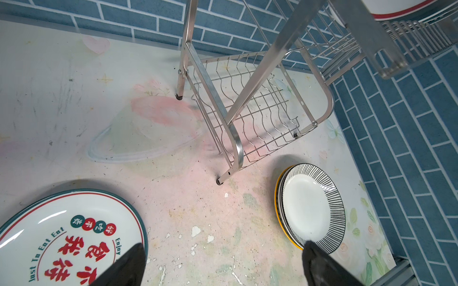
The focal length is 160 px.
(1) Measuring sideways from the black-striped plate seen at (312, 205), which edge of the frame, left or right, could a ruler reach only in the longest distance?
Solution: left
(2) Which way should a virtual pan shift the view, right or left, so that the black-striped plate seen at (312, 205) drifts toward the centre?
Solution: right
